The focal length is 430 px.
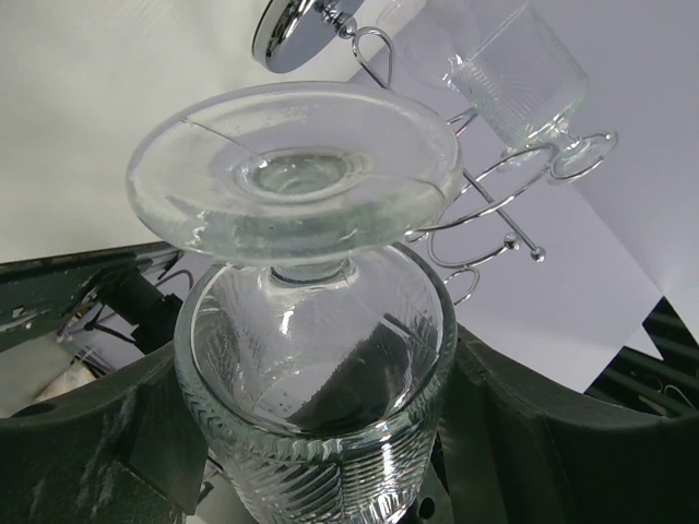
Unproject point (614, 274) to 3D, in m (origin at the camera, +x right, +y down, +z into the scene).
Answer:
(0.645, 0.018, 1.043)

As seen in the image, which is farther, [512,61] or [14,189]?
[512,61]

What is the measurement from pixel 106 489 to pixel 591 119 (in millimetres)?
957

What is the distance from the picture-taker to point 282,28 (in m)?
0.320

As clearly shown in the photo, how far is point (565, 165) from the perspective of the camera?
1.032 feet

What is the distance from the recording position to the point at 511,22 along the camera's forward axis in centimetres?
27.4

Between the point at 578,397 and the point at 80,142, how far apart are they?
281mm

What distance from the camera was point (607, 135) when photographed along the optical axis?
302 mm

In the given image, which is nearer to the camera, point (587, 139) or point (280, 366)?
point (280, 366)

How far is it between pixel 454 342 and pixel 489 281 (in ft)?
3.086

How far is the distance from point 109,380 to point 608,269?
116.9cm

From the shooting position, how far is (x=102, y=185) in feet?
1.051

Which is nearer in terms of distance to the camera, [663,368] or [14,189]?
[14,189]

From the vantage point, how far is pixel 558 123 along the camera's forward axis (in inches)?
11.67

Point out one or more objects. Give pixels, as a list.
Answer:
- rack (482, 212)
- clear ribbed wine glass (317, 382)

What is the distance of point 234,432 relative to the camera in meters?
0.088

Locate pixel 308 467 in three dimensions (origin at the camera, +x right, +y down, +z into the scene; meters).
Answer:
(-0.009, 0.042, 0.089)

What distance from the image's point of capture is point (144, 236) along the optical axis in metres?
0.553
